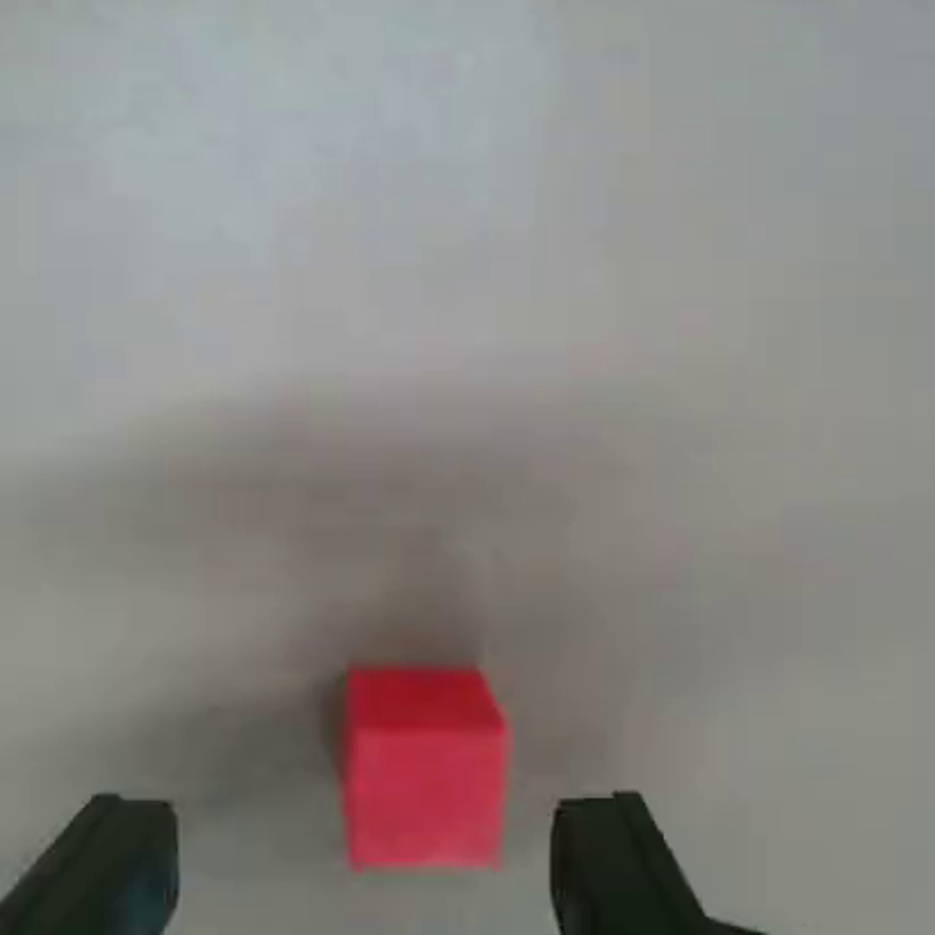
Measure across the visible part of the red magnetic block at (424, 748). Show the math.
True size ≈ 4.8 cm
Opposite edges: (423, 667), (427, 868)
Apparent size = √((427 − 423)² + (868 − 667)²) = 201 px
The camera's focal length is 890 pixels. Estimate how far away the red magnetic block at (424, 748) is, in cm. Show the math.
Distance from the camera = focal length × true size ÷ apparent size = 890 × 4.8 ÷ 201 = 21.3 cm
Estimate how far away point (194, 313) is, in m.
0.199
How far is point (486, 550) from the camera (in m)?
0.221
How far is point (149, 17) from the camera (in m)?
0.183
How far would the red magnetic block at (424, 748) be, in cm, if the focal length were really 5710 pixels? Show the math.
Distance from the camera = focal length × true size ÷ apparent size = 5710 × 4.8 ÷ 201 = 136.4 cm
